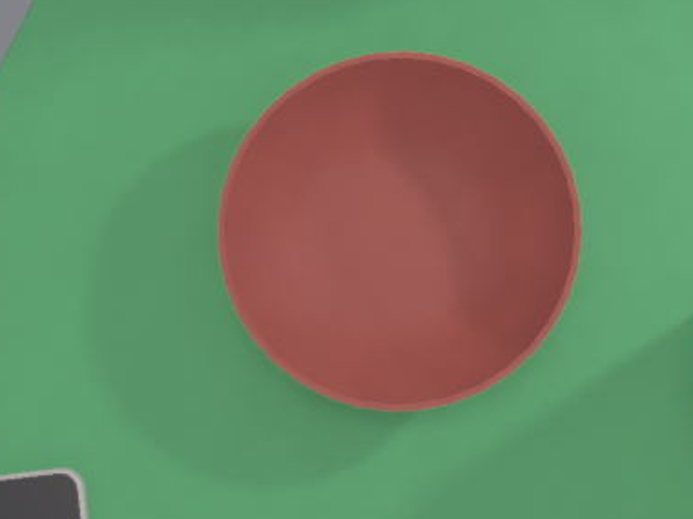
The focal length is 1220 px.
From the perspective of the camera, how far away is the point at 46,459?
0.58 metres

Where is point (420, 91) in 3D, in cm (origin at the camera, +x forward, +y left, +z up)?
(56.1, -3.3, 7.6)

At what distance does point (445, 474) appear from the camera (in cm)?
56.6

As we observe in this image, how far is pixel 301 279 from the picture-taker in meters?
0.57

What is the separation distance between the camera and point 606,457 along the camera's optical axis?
563 mm

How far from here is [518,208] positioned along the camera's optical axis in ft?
1.85

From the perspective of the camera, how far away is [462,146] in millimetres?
571

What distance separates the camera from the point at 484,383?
527 millimetres

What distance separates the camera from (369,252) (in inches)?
22.65

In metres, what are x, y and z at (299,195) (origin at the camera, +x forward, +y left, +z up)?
(0.574, 0.022, 0.030)

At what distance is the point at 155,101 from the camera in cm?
59.3

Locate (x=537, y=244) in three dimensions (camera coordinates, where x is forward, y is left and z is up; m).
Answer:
(0.554, -0.086, 0.006)
